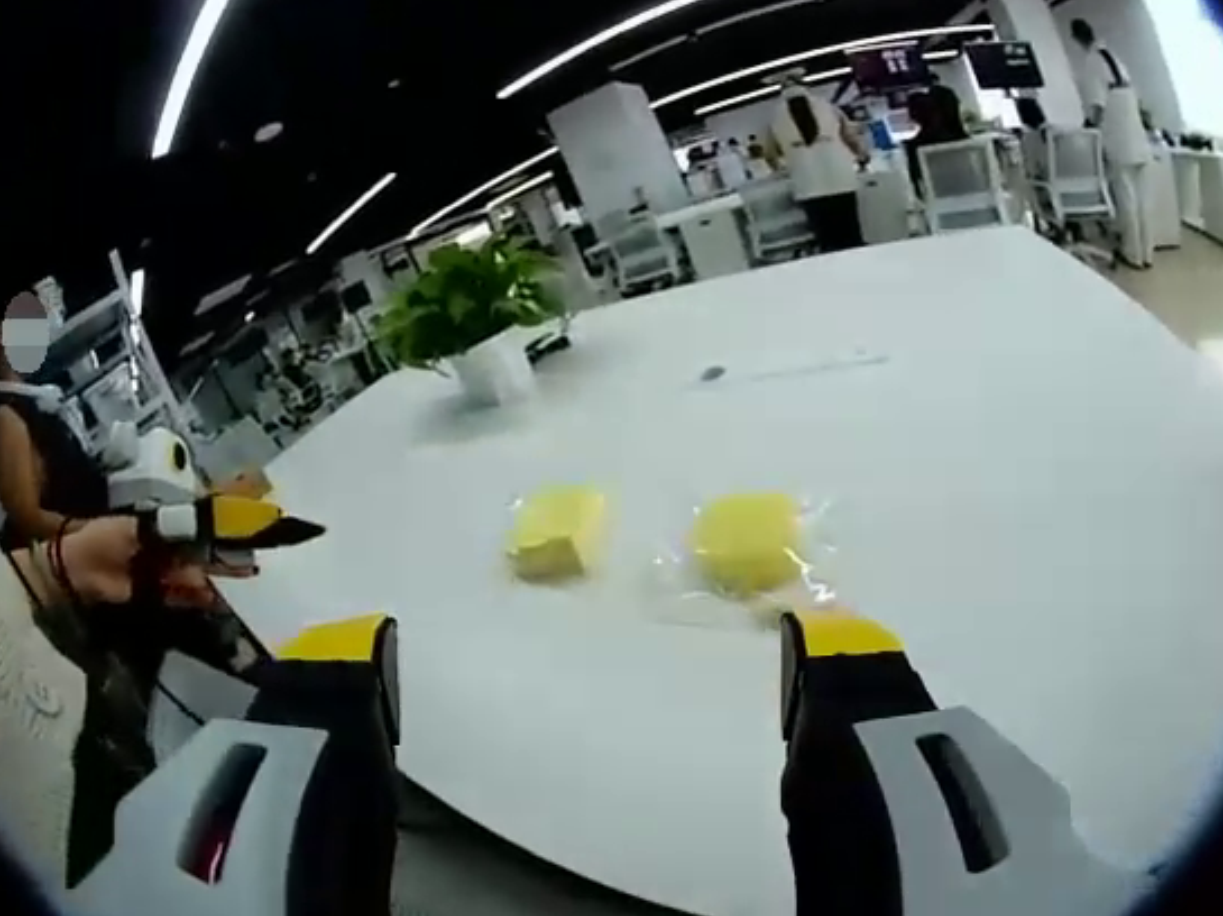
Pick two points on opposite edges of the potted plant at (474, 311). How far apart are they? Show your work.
Actual span ≈ 26.9 cm
Endpoints: (449, 364), (510, 241)
Span in the image = √((510 - 449)² + (364 - 241)²) = 137 px
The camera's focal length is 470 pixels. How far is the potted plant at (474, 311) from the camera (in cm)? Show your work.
Distance = focal length × actual span / span in the image = 470 × 26.9 / 137 = 92.3 cm
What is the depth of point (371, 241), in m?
5.508
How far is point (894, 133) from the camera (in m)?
2.344
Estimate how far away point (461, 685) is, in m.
0.330
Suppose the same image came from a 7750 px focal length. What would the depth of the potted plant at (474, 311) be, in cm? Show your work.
Distance = focal length × actual span / span in the image = 7750 × 26.9 / 137 = 1521.7 cm
